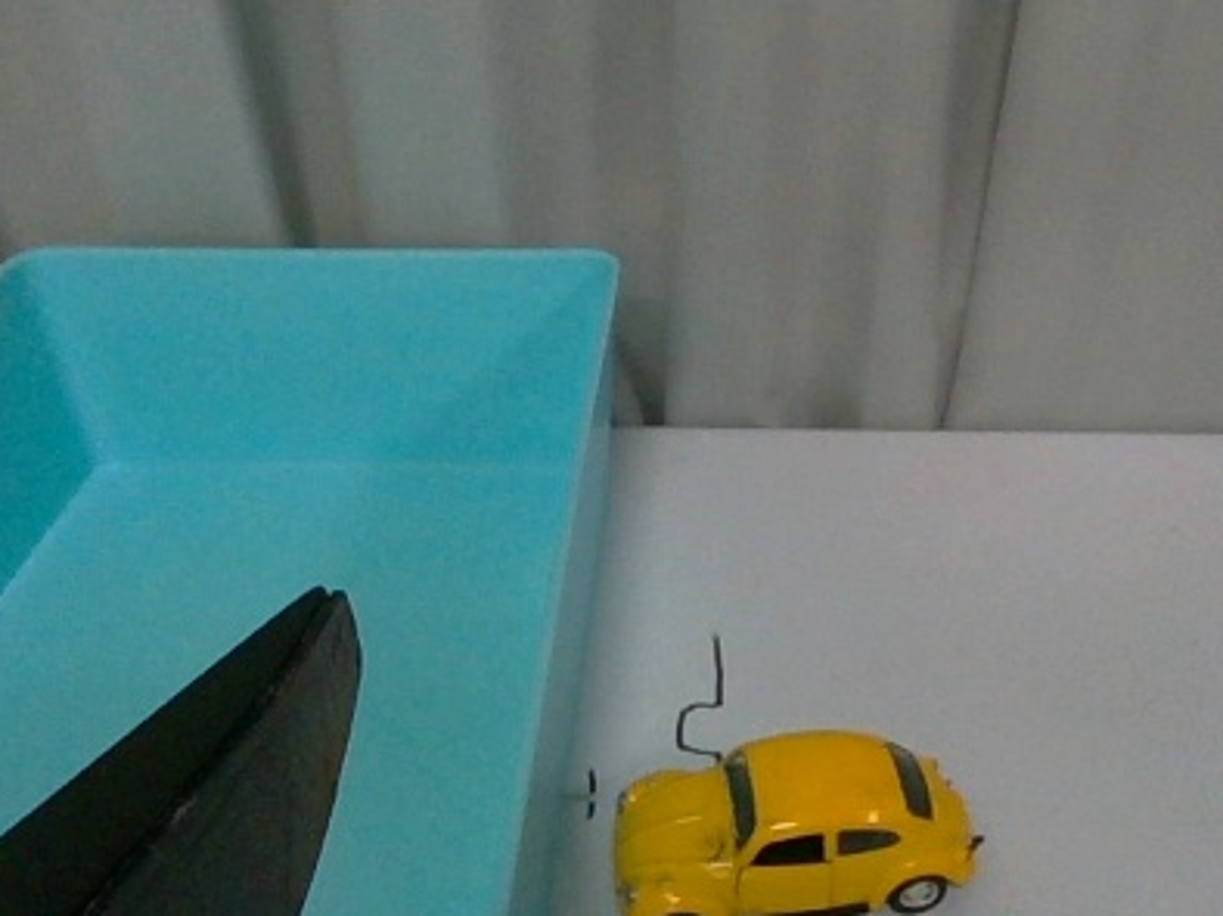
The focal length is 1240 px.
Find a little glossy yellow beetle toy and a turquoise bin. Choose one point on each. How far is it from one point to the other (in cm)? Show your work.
Little glossy yellow beetle toy: at (821, 824), depth: about 34.0 cm
Turquoise bin: at (138, 445), depth: about 52.6 cm
Offset in the image plane: about 29.1 cm
Depth offset = 52.6 - 34.0 = 18.6 cm
Total distance = sqrt(offset in the image plane^2 + depth offset^2) = sqrt(29.1^2 + 18.6^2) = 34.5 cm
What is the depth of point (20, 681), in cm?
42.8
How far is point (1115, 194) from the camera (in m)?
0.489
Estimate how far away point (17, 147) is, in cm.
49.0
